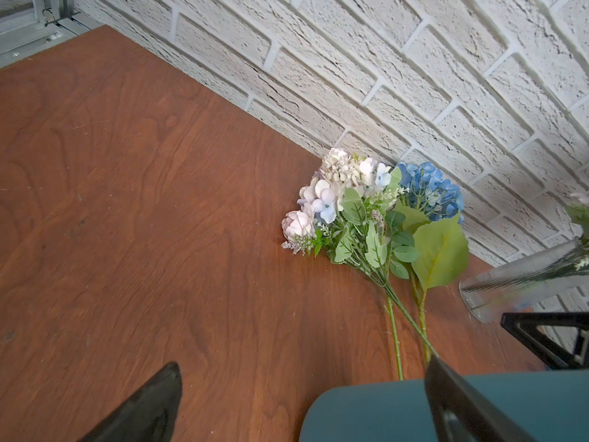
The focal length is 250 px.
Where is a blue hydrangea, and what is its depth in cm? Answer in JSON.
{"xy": [434, 195], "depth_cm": 47.3}
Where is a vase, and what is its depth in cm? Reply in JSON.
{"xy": [538, 277], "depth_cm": 42.3}
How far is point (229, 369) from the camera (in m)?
0.225
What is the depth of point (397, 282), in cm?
42.0
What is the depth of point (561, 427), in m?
0.101
